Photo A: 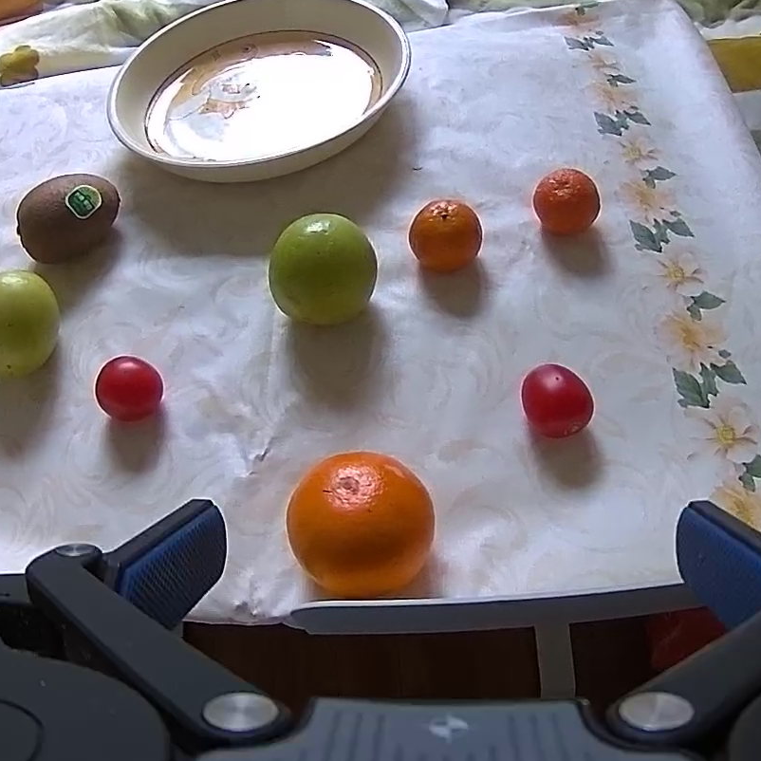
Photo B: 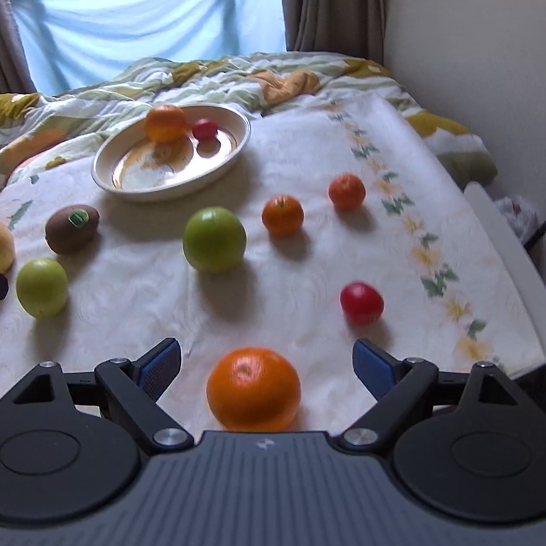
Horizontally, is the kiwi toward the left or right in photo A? Left
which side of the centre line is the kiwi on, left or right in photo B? Left
